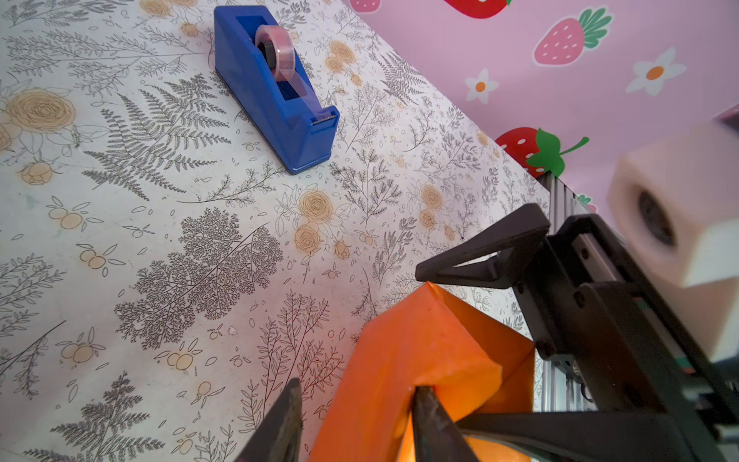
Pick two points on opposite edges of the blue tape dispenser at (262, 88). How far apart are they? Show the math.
Physical size ≈ 8.0 cm
Opposite edges: (241, 104), (301, 62)
Size in the image = sqrt((301 - 241)^2 + (104 - 62)^2) = 73 px
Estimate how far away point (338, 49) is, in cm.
42.1
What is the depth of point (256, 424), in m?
0.203
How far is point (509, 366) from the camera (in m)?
0.151
